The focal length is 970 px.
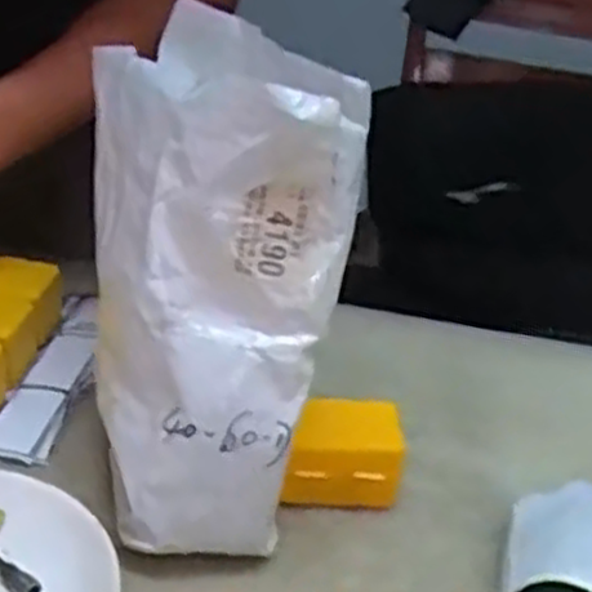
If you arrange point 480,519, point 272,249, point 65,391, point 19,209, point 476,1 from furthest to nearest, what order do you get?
point 476,1 → point 19,209 → point 65,391 → point 480,519 → point 272,249

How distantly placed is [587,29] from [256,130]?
1.077m

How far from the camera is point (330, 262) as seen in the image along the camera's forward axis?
52.0cm

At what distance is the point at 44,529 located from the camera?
56.2 centimetres

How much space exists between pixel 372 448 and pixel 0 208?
0.362 m

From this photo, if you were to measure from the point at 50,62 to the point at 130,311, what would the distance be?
0.239 m

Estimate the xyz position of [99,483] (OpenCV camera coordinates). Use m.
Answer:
(-0.132, 0.126, 0.644)

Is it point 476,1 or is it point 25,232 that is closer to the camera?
point 25,232

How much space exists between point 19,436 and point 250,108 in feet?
1.012

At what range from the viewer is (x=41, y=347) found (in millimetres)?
735

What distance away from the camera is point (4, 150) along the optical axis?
0.690m

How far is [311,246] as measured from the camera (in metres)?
0.515

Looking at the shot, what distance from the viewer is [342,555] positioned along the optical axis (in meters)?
0.594

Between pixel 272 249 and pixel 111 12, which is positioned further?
pixel 111 12

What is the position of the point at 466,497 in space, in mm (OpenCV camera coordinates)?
(112, 133, 645)

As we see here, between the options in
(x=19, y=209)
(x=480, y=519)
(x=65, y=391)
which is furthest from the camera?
(x=19, y=209)

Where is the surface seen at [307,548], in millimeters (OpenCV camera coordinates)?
(7, 155, 593)

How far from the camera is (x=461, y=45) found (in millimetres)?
1440

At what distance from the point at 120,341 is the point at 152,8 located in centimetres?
28.6

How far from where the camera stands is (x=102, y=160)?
61.3 cm

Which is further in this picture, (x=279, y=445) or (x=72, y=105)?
(x=72, y=105)

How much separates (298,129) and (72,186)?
1.123 feet

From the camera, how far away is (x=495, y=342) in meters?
0.823
